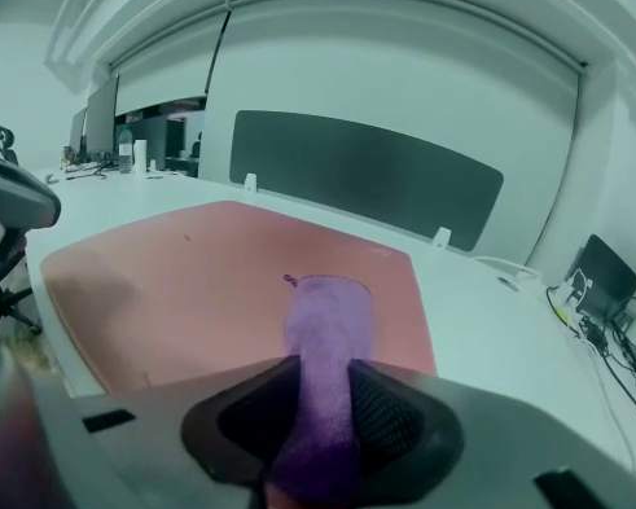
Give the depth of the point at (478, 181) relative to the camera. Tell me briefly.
The distance between the lens and the point at (478, 181) is 39.3 centimetres.

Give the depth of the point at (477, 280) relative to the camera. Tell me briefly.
The distance between the lens and the point at (477, 280) is 33.3 centimetres.

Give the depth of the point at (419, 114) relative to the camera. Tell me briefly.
The distance between the lens and the point at (419, 114) is 59.1 centimetres.

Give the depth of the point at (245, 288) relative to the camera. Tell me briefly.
The distance between the lens and the point at (245, 288) is 18.4 centimetres.

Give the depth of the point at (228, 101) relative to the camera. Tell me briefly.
The distance between the lens and the point at (228, 101) is 79.5 centimetres.

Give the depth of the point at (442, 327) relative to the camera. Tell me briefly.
The distance between the lens and the point at (442, 327) is 19.3 centimetres.

